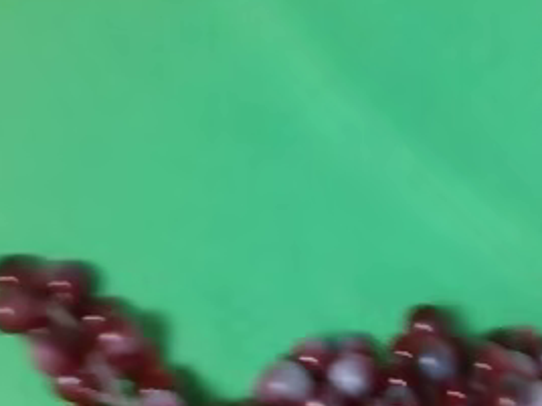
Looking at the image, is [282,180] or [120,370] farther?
[282,180]

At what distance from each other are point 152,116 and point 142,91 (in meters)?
0.011

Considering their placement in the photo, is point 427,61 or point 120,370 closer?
point 120,370

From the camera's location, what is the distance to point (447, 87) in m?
0.542

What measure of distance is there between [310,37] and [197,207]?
9.1cm

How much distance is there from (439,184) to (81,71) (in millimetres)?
157

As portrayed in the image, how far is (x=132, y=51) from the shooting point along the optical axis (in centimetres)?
52.5

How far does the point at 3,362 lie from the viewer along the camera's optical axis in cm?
48.9

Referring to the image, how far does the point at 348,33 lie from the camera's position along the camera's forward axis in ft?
1.775

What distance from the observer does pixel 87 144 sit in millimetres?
513

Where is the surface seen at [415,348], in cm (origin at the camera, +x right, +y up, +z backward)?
(5.5, -5.6, -47.0)

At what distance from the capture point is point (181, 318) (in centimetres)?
50.2

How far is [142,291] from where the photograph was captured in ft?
1.646

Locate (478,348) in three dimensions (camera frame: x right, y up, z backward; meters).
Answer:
(0.079, -0.055, -0.461)

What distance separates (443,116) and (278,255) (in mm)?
98

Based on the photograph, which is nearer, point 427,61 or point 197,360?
point 197,360

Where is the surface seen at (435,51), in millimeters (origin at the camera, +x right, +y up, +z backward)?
(73, 68, -545)

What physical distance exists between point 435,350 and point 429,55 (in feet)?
0.479

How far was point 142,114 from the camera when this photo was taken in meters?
0.519

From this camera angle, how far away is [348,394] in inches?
18.43

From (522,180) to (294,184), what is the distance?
4.04 inches
